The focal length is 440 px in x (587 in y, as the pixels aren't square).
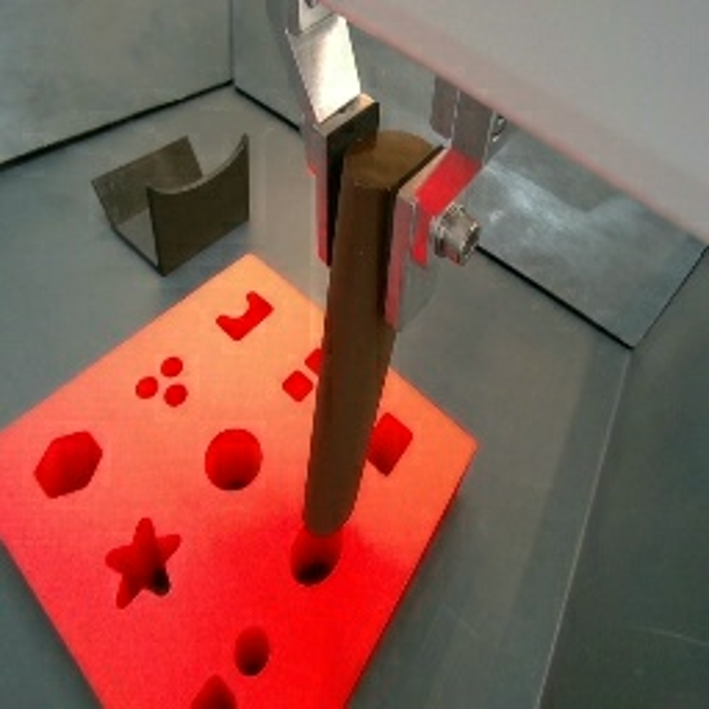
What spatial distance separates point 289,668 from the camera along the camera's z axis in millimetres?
215

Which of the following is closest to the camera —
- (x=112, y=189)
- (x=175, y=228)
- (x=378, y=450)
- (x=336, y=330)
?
(x=336, y=330)

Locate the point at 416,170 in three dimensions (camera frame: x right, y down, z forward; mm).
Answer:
(21, -42, 130)

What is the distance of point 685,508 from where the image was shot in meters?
0.261

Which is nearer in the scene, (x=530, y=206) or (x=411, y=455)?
(x=411, y=455)

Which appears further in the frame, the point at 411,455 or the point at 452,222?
the point at 411,455

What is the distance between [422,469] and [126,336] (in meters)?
0.271

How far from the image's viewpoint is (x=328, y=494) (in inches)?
8.07

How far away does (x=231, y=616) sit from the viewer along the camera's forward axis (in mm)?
224

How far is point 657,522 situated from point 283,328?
27.4 cm

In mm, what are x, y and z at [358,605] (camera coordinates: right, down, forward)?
(7, 102, 237)

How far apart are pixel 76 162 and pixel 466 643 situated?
0.562 metres

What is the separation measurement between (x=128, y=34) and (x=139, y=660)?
23.95 inches

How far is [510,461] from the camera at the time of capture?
1.198ft

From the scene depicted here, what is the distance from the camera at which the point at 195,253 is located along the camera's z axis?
1.481 feet

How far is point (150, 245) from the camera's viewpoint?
44.4cm

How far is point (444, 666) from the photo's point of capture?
272mm

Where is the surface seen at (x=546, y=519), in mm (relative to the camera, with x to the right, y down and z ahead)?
(158, 95, 339)

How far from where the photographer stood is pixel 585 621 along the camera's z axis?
0.278m

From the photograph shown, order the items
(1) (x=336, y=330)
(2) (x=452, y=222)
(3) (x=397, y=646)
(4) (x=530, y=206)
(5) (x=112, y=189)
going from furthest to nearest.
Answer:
1. (4) (x=530, y=206)
2. (5) (x=112, y=189)
3. (3) (x=397, y=646)
4. (1) (x=336, y=330)
5. (2) (x=452, y=222)

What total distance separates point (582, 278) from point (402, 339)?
8.84 inches

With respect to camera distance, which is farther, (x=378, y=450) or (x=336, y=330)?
(x=378, y=450)

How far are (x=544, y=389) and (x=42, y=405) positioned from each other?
409 mm
